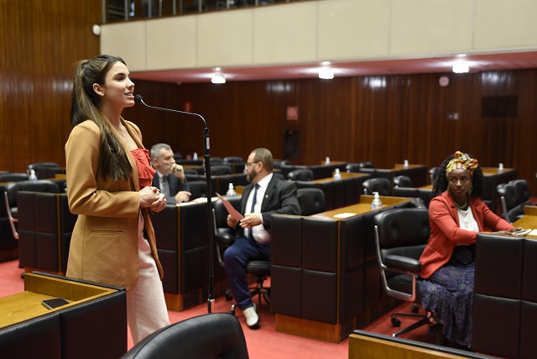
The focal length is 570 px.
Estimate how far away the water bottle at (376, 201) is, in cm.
489.3
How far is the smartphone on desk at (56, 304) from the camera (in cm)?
198.1
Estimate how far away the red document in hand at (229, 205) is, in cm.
427.7
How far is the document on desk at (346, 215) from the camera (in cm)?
429.5
